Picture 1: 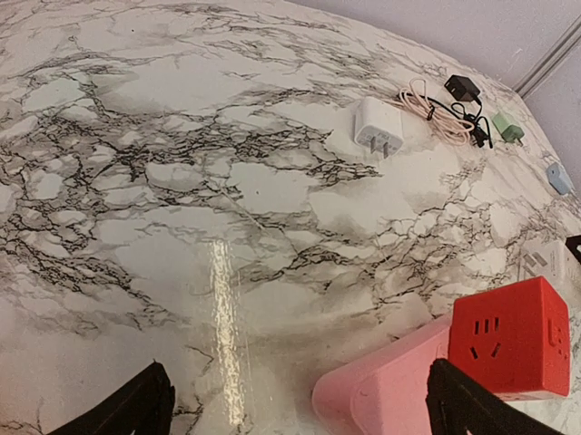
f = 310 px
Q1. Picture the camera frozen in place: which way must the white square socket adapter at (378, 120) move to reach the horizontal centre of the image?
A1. left

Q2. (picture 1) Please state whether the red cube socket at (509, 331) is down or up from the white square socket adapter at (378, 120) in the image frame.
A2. down

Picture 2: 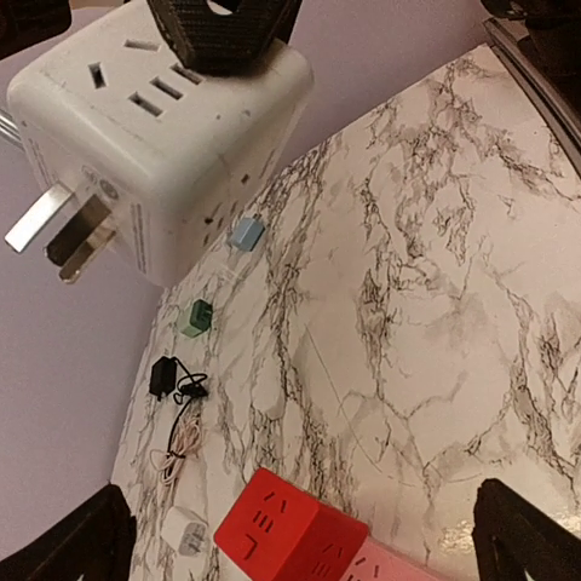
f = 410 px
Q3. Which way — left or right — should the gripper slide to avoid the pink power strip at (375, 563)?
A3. left

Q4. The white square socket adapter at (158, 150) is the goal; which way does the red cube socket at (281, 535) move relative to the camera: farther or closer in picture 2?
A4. closer

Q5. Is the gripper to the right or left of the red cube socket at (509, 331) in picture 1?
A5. left

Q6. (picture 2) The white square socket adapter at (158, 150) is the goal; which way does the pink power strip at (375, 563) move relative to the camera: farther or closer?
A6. closer

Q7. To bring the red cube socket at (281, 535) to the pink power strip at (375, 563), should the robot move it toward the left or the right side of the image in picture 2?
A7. right

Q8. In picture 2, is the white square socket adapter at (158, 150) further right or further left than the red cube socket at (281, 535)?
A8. left

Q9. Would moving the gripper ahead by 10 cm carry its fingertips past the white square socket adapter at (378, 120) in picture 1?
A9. no

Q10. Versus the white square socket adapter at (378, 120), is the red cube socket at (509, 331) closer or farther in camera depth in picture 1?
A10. closer

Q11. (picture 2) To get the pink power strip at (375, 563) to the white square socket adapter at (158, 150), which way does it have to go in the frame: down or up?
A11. up

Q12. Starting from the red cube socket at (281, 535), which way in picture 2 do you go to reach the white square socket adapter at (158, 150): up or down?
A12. up

